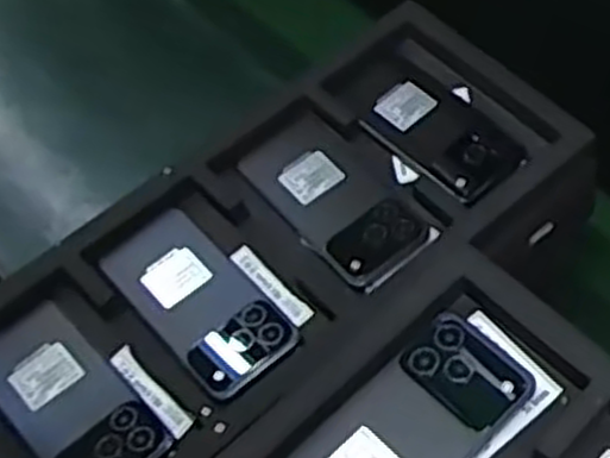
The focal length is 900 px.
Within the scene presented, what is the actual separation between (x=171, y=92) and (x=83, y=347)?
0.449 m

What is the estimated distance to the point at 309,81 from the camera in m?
0.783

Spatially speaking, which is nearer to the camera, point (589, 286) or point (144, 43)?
point (589, 286)

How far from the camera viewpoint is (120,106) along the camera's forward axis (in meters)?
1.077

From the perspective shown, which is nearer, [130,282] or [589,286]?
[130,282]

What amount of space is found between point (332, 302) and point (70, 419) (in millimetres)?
194

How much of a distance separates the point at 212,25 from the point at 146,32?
82 millimetres

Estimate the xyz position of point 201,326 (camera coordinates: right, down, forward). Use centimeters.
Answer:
(-7.2, 7.2, 67.5)

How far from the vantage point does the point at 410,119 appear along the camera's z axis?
29.57 inches

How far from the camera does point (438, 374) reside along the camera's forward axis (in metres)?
0.509

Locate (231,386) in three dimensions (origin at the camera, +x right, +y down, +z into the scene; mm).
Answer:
(-50, 110, 640)

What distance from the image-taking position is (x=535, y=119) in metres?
0.716

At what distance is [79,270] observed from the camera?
0.709 meters

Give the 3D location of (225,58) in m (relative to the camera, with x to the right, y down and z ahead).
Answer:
(-0.083, -0.188, 1.060)

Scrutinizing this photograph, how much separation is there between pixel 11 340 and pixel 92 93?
0.468 m

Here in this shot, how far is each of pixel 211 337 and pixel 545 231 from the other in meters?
0.277

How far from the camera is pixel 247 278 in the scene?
0.690 m

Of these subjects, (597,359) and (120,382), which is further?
(120,382)

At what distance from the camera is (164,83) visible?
1076 mm

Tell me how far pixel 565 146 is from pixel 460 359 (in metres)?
0.256

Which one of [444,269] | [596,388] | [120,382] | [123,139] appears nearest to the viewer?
[596,388]

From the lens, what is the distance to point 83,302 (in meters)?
0.705

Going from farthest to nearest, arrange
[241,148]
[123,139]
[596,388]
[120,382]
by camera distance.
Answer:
[123,139], [241,148], [120,382], [596,388]
